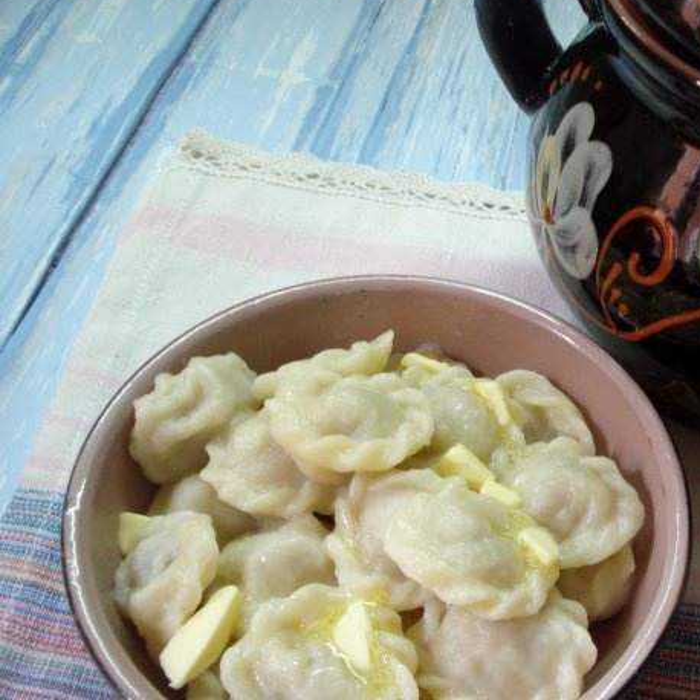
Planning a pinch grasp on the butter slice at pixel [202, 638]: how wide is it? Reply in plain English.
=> Close to 1.1 centimeters.
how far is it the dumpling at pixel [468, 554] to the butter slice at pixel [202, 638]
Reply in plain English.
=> Looks like 6.6 centimeters.
